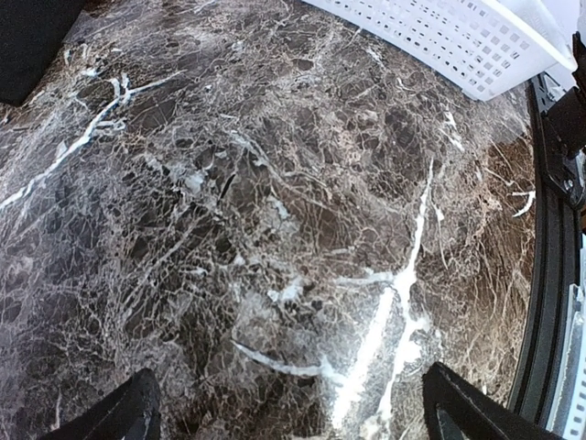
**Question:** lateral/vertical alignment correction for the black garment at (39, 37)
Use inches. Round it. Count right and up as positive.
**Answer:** [-8, +6]

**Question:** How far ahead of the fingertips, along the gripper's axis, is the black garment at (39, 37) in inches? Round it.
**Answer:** 6

